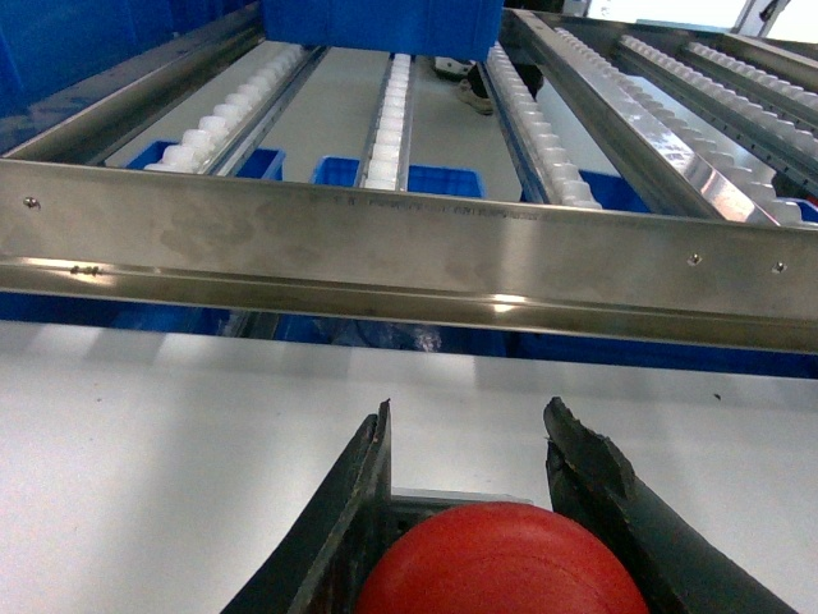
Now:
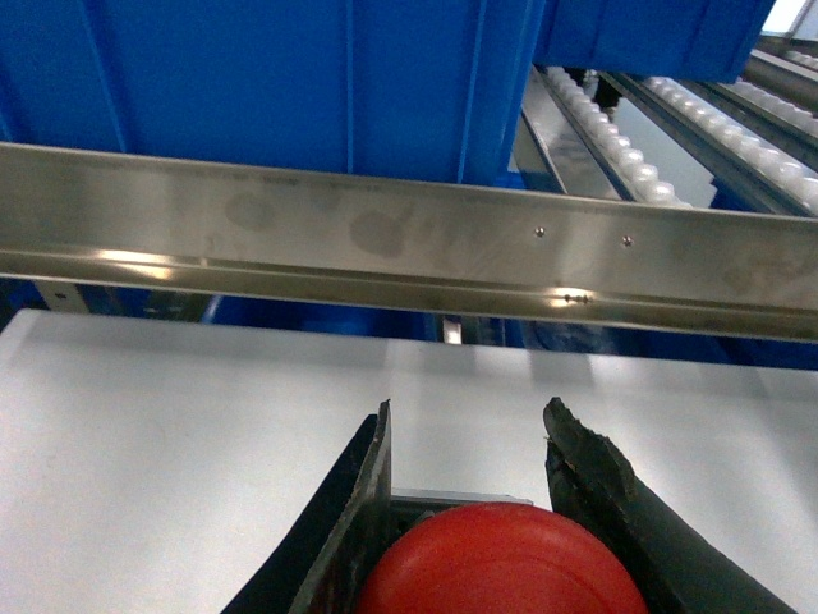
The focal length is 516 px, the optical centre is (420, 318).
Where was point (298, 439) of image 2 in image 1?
out of view
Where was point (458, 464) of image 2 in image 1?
[144, 465]
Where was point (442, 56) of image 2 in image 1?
out of view
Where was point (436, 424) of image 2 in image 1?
[138, 422]
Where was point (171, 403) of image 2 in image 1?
out of view
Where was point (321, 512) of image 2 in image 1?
on the gripper
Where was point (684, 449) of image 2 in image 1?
[407, 444]
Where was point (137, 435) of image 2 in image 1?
out of view
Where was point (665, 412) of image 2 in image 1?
[401, 405]
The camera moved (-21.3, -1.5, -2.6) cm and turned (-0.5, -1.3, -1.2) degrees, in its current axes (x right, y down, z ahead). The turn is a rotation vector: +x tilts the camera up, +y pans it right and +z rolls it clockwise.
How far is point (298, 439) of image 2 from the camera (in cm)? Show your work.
In image 1: out of view, so can't triangulate
Estimated depth ≈ 39.1 cm
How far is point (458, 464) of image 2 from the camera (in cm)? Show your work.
In image 1: (144, 465)
Lens distortion: small
Corrected for the turn = (144, 465) rotated by (0.5, 1.3, 1.2) degrees = (157, 453)
Disparity in x = 157 - 458 = -301 px
Pixels from centre = 157 - 420 = -263 px
Depth = (focal length × move right - pixels from centre × move ahead) / disparity = (516 × (-21.3) - (-263) × (-2.6)) / (-301) = (-10990.8 - 683.8) / (-301) = -11674.6 / (-301) = 38.8 cm
